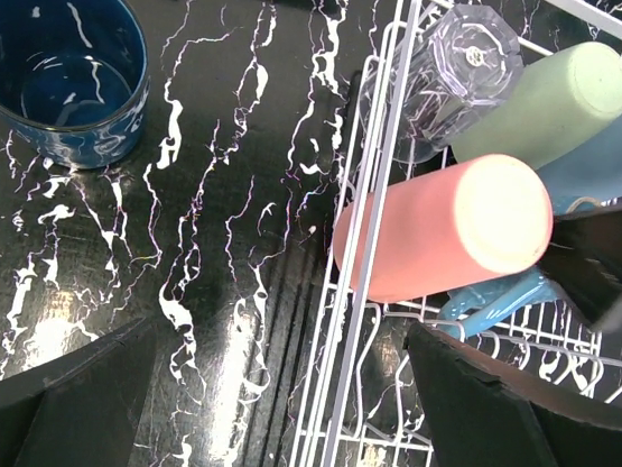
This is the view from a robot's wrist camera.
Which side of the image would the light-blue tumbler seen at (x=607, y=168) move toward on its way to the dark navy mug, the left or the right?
left
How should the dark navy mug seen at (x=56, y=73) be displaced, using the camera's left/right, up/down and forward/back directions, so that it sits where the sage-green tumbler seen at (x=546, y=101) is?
right by 32.3 cm, down by 2.0 cm and back by 0.3 cm
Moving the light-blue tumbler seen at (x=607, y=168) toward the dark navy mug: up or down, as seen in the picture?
up
